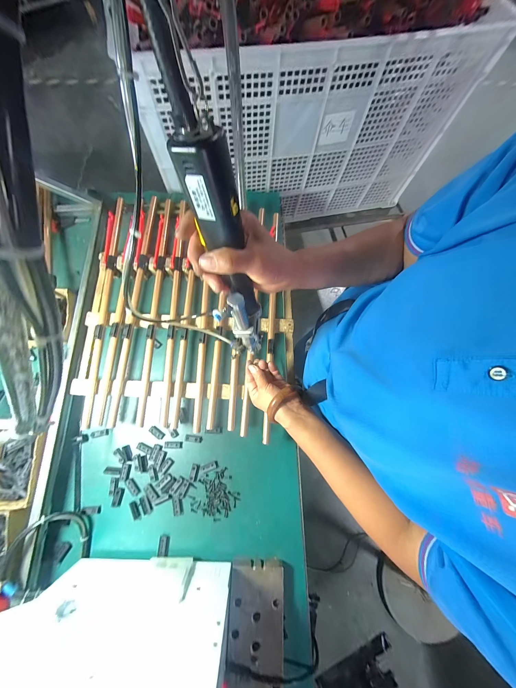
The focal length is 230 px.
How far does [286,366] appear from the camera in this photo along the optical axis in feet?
1.814

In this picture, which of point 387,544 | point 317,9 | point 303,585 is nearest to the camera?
point 387,544

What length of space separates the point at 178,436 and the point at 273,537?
30.1cm

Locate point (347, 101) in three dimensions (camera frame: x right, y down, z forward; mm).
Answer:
(256, -692, 649)

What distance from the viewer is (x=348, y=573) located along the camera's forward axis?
3.858 feet

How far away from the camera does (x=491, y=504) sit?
0.517 feet

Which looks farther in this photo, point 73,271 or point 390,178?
point 390,178

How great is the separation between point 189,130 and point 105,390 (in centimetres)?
53.6

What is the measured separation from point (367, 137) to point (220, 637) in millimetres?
1250

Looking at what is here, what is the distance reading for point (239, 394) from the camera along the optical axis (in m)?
0.523

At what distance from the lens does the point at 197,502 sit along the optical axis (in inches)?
19.70

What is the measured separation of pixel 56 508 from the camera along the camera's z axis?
18.18 inches

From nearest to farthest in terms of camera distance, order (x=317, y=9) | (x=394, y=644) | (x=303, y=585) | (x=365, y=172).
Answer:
(x=303, y=585) < (x=317, y=9) < (x=365, y=172) < (x=394, y=644)

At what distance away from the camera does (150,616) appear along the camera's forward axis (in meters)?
0.332

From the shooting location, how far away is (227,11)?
0.178 meters

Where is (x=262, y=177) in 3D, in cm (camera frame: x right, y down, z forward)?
(1.7, -60.2, 82.2)

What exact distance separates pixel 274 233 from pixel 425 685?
84.20 inches

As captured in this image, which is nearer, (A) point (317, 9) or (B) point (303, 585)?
(B) point (303, 585)

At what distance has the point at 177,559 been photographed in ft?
1.497

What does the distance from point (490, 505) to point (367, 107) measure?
3.205ft

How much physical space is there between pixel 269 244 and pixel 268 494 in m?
0.525

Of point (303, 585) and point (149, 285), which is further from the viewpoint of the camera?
point (149, 285)

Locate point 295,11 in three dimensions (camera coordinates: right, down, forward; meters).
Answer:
(0.090, -0.800, 0.548)
